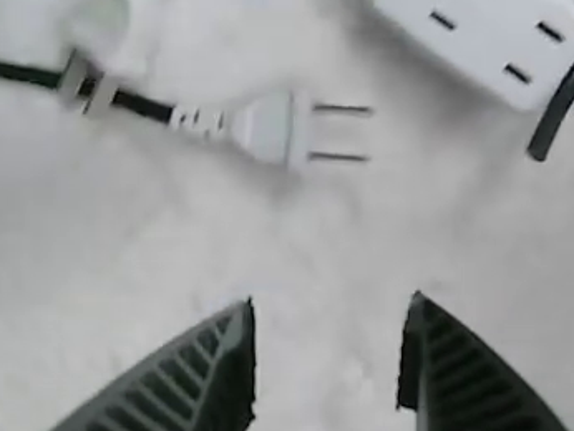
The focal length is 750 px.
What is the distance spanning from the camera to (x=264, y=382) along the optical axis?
21.1cm

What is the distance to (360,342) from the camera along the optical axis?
0.205 metres

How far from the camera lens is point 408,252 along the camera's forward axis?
0.194 metres

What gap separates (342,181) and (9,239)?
0.090 metres

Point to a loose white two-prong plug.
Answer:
[292, 131]

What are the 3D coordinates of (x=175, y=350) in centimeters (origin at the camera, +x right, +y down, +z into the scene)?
(-1.7, 2.0, 11.4)

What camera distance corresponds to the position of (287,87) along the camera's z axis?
181 millimetres

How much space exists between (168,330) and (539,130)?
10.9cm

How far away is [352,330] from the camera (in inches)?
8.02

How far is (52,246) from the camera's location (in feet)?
0.659

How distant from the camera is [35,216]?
198mm

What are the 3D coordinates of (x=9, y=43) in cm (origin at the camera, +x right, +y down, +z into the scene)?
(-6.8, -4.2, 18.4)

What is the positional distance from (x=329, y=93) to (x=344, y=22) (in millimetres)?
17

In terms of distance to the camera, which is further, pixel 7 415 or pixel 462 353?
pixel 7 415

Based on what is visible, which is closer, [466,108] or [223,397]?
[223,397]

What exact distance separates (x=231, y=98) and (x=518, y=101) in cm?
6.8

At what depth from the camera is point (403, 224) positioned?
19.1cm

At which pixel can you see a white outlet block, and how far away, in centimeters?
(480, 15), 16.2 centimeters

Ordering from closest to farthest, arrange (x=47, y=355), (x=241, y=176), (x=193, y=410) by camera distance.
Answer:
1. (x=193, y=410)
2. (x=241, y=176)
3. (x=47, y=355)
